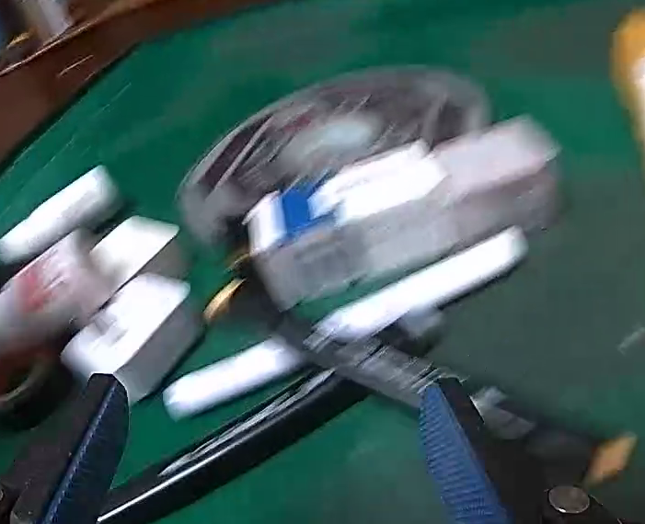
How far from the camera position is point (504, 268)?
218 millimetres

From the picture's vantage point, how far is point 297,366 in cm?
21.3

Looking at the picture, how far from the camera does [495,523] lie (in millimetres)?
78

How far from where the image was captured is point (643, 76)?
0.240 meters

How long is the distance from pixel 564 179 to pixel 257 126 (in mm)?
227

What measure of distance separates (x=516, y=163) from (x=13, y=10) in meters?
1.800

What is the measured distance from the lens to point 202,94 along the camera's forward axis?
494 millimetres

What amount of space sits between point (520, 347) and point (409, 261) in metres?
0.067

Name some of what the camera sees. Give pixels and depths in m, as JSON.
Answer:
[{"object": "long black rod", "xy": [224, 461], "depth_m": 0.184}, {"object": "round silver plate", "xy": [372, 102], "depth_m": 0.371}, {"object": "dark tape roll", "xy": [17, 378], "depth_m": 0.244}, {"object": "blue-and-white box", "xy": [326, 212], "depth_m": 0.231}]

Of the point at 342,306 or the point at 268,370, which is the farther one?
the point at 342,306

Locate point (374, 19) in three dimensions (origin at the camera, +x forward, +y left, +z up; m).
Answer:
(0.510, -0.054, 0.232)

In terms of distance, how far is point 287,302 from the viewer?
244mm

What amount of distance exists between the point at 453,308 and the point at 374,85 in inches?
8.94

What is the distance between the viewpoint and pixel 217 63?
554 millimetres

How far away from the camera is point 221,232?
12.10 inches

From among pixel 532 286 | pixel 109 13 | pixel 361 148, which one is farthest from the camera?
pixel 109 13

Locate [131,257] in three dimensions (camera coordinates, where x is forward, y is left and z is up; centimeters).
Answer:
(27.1, 9.5, 0.2)

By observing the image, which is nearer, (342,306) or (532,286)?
(532,286)
